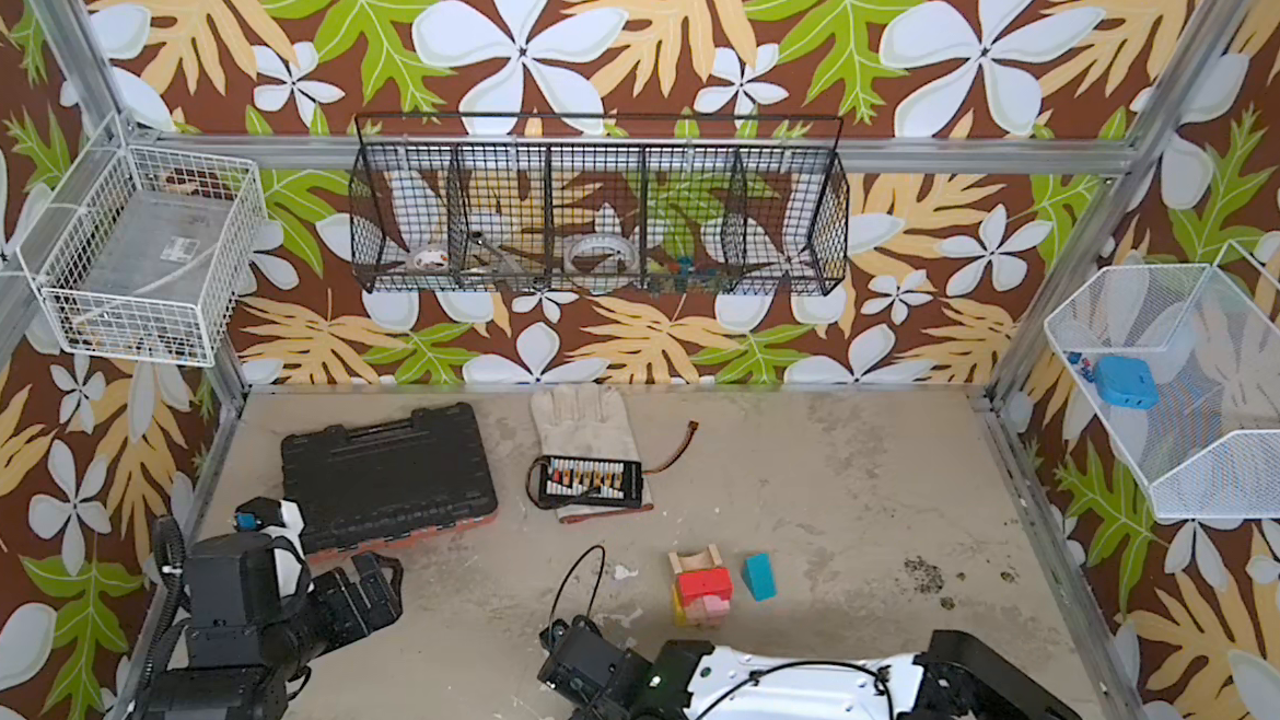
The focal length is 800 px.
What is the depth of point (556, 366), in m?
1.236
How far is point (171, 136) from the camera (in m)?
0.934
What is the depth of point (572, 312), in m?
1.149
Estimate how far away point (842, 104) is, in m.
0.917
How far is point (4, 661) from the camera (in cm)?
74.2
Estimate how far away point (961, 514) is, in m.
1.091
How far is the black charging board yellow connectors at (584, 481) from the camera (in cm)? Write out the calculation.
Edge pixels: (526, 481), (642, 481)
Actual span ≈ 15.7 cm
Apparent span = 642 − 526 = 116 px
Distance = focal length × actual span / apparent span = 800 × 15.7 / 116 = 108.3 cm
